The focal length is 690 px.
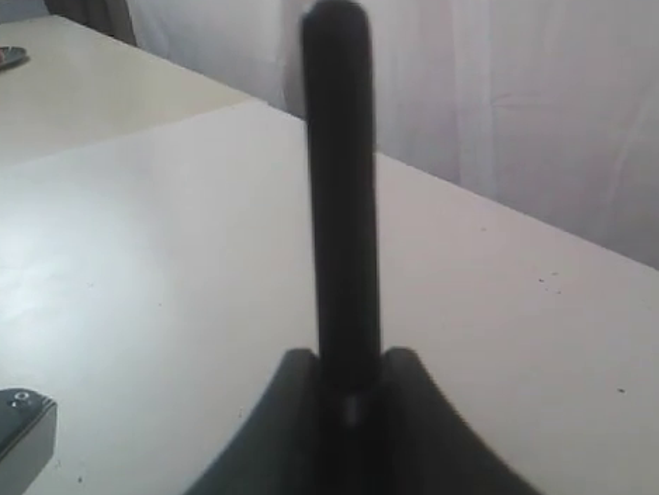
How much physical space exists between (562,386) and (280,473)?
0.41 m

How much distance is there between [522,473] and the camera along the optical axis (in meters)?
0.40

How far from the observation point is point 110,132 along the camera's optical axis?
1.06 metres

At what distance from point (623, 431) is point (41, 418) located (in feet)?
1.06

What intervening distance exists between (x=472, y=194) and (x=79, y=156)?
56.6 centimetres

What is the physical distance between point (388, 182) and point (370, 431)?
0.69 metres

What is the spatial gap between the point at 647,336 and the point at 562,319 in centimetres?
5.8

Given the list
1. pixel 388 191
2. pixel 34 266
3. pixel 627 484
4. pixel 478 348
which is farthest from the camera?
pixel 388 191

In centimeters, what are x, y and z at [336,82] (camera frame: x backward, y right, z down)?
(-9.4, 0.1, -2.3)

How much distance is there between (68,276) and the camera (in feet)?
2.18

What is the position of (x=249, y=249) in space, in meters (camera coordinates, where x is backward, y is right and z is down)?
(-0.675, -0.078, 0.002)

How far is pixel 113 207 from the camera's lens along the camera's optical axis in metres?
0.80

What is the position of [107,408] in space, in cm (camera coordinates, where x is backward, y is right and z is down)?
(-48.9, -15.4, 11.1)

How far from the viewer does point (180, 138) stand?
1006 mm

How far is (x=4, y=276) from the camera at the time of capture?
2.236ft

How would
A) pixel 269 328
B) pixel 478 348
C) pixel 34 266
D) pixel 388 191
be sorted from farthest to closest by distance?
pixel 388 191
pixel 34 266
pixel 269 328
pixel 478 348

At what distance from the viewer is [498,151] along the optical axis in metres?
0.84

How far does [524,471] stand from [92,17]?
8.616 ft

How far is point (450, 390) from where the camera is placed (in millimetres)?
467

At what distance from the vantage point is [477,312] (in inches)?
21.31

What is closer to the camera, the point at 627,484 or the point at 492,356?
the point at 627,484

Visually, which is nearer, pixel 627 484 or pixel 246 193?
pixel 627 484

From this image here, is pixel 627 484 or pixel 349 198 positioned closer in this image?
pixel 349 198
